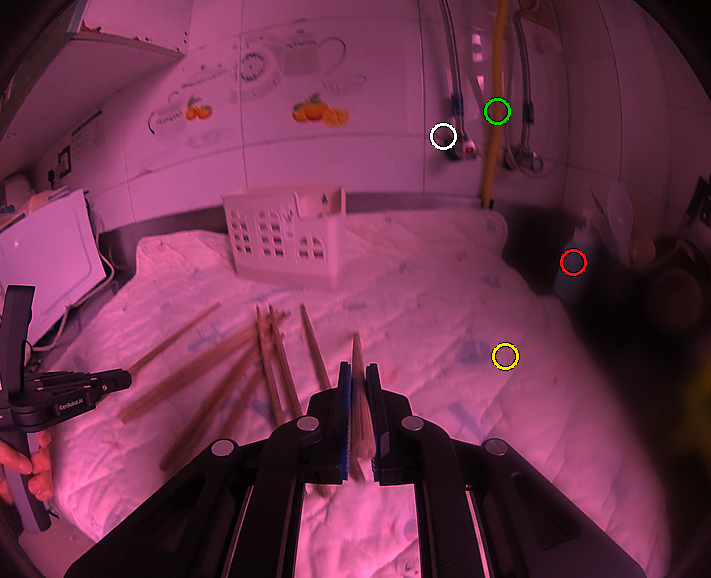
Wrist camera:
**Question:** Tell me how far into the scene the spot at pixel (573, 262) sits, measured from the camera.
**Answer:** 33.6 cm

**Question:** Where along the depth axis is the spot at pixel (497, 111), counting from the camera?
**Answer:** 34.0 cm

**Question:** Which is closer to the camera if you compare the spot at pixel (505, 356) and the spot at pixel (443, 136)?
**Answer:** the spot at pixel (505, 356)

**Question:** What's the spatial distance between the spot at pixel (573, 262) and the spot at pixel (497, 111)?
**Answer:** 28.8 cm

